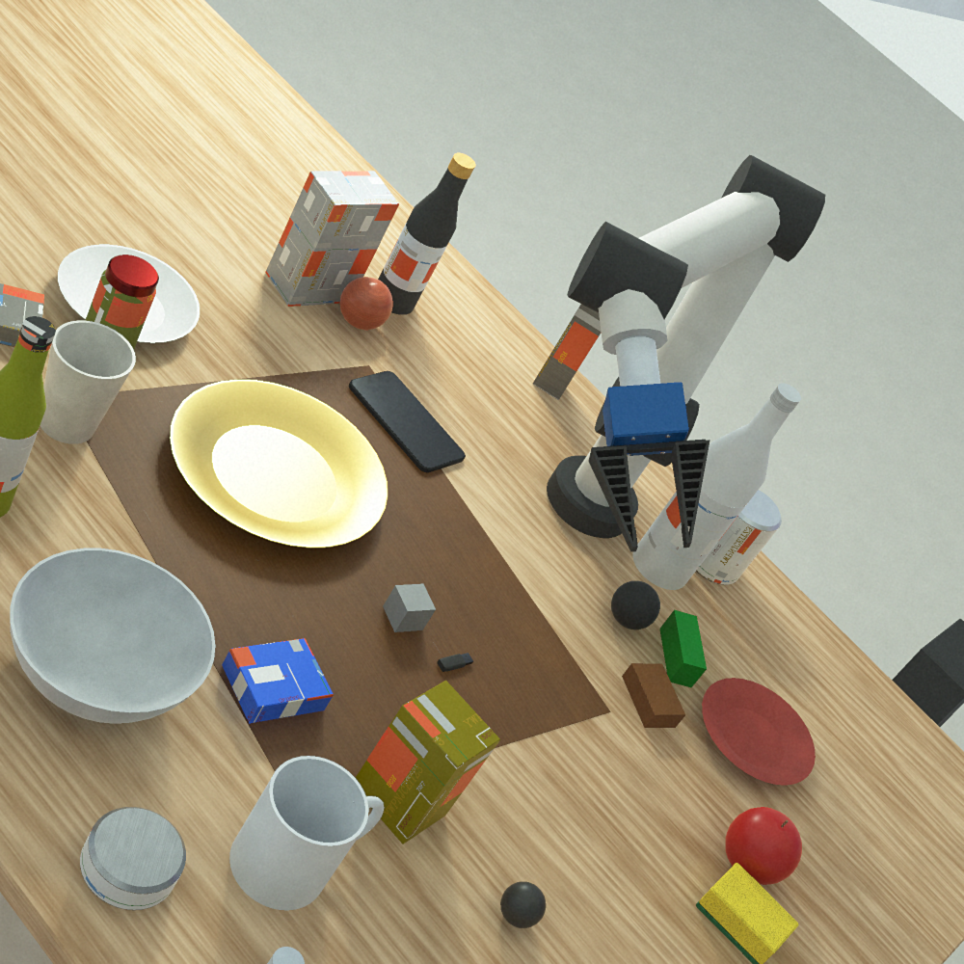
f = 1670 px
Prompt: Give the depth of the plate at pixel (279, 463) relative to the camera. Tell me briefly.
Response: Around 1.87 metres.

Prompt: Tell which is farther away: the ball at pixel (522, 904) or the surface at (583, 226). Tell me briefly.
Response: The surface at (583, 226), I'd say.

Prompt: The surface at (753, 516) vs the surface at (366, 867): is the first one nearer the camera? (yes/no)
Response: no

